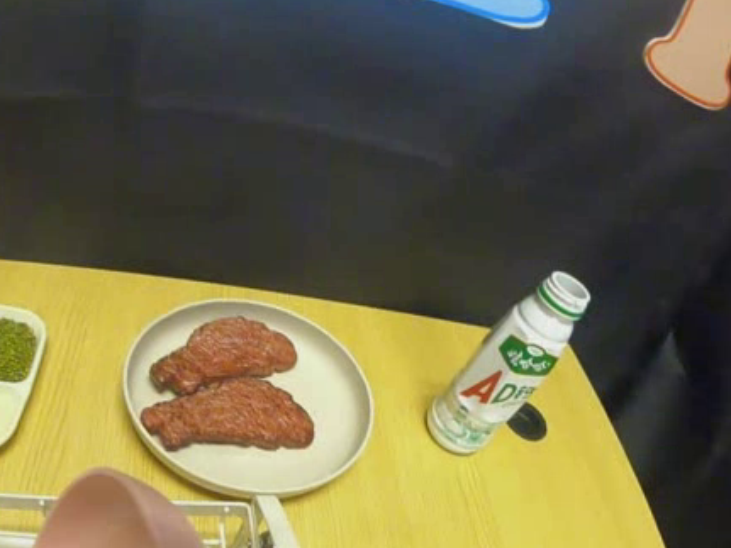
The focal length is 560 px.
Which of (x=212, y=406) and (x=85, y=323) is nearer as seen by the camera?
(x=212, y=406)

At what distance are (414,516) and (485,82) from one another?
444mm

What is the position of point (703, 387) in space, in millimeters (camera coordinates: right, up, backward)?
(534, -163, -740)

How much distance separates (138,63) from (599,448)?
63.2 cm

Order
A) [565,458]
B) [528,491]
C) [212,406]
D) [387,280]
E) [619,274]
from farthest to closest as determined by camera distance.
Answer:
1. [619,274]
2. [387,280]
3. [565,458]
4. [528,491]
5. [212,406]

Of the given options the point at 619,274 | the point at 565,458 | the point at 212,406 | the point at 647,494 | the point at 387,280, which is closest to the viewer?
the point at 212,406

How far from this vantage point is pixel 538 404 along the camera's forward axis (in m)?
0.574

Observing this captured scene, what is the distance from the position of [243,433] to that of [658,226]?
22.91 inches

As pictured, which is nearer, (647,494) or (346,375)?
(346,375)

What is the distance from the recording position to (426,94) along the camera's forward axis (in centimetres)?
49.7

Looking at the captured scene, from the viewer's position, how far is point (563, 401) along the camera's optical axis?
0.595 metres

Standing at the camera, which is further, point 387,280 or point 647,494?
point 647,494

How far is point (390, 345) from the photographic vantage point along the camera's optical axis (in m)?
0.583

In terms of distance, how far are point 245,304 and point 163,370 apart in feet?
0.391

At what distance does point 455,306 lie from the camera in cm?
67.0

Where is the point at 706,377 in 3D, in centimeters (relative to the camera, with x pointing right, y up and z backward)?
(53.7, -14.4, -73.9)

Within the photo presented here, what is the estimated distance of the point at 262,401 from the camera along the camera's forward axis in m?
0.424

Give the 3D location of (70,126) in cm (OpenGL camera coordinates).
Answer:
(-26.6, 17.8, -46.2)

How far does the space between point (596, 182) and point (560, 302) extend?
271 millimetres

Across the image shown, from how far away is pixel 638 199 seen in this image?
0.612 metres

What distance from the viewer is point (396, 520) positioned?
15.16 inches

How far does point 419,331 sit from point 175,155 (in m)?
0.338

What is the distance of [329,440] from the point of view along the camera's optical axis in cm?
42.3
